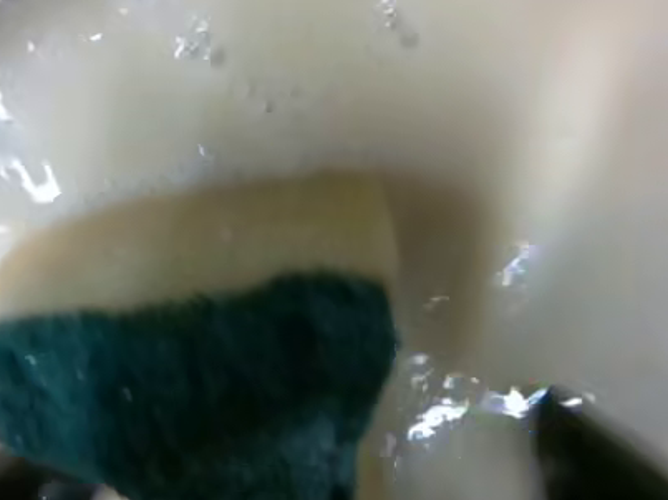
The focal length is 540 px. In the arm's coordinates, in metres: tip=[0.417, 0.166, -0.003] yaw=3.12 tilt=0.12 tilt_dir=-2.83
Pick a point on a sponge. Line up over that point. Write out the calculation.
Sponge: pixel (178, 330)
Spot straight below the gripper: (312, 410)
Offset right in the image ≈ -0.020 m
Offset up in the image ≈ 0.026 m
Image right, in the arm's axes = (cos(yaw), sin(yaw)) = (cos(3.12), sin(3.12)) = (-1.000, 0.022)
Image up, in the arm's axes = (-sin(yaw), cos(yaw)) = (-0.022, -1.000)
Move = offset right · image right + offset up · image up = -0.020 · (-1.000, 0.022) + 0.026 · (-0.022, -1.000) = (0.019, -0.026) m
Target = tip + move = (0.417, 0.166) + (0.019, -0.026) = (0.436, 0.140) m
Distance to move = √(0.019² + (-0.026)²) = 0.032 m
Lined up before the move (within 0.02 m)? 0.032 ≥ 0.02, so no
